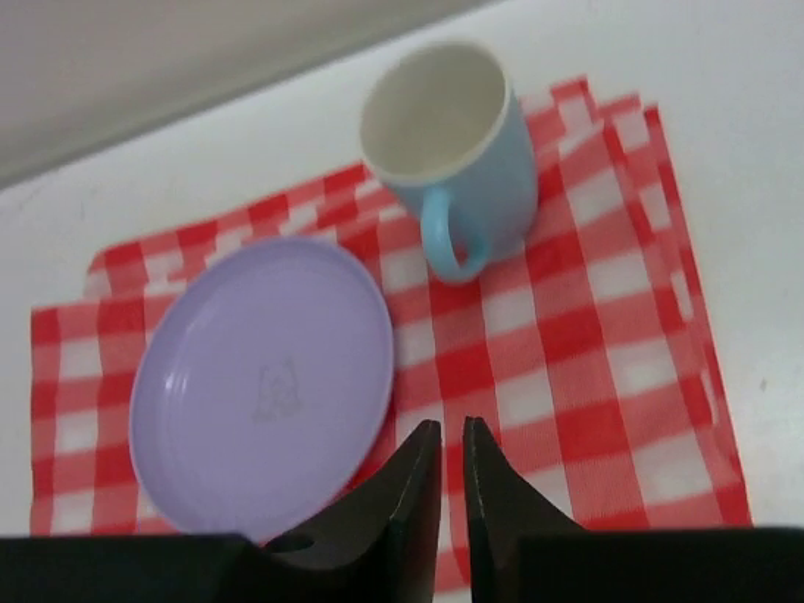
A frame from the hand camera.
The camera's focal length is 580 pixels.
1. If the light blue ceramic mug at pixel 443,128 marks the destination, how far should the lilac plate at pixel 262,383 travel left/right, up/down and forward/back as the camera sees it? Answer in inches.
4.8 inches to the right; 5.5 inches up; 2.9 inches back
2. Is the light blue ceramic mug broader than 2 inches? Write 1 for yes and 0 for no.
1
